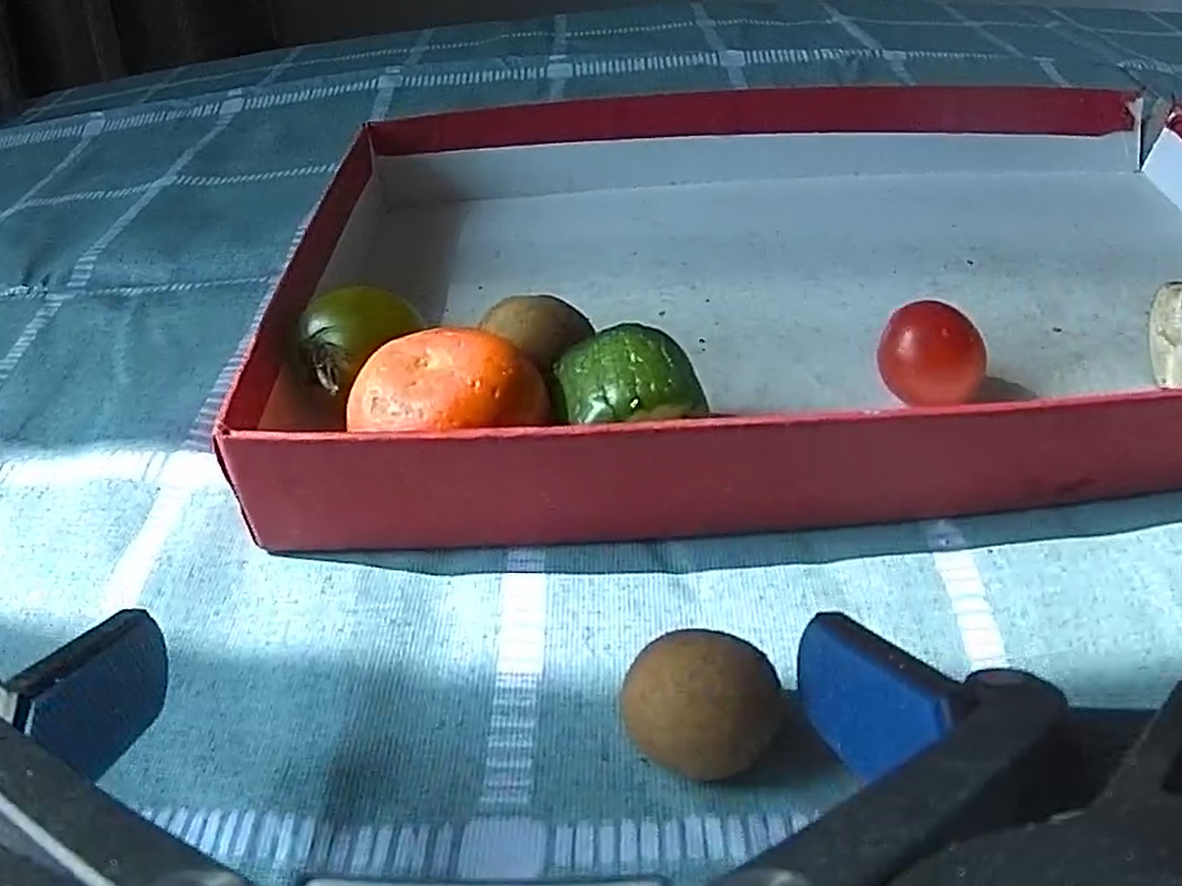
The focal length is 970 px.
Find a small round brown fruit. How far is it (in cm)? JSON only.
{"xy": [705, 704], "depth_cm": 14.1}
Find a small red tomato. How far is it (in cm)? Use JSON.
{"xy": [935, 360], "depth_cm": 20.9}
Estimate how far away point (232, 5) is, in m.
1.234
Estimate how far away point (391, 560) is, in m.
0.206
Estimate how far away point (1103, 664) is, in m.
0.152
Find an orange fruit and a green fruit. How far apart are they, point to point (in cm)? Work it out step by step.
Orange fruit: pixel (440, 377), depth ~ 20.2 cm
Green fruit: pixel (626, 371), depth ~ 20.3 cm
Difference in the image plane ~ 3.9 cm
Depth difference = 20.3 - 20.2 = 0.1 cm
Total distance = sqrt(difference in the image plane**2 + depth difference**2) = sqrt(3.9**2 + 0.1**2) = 3.9 cm
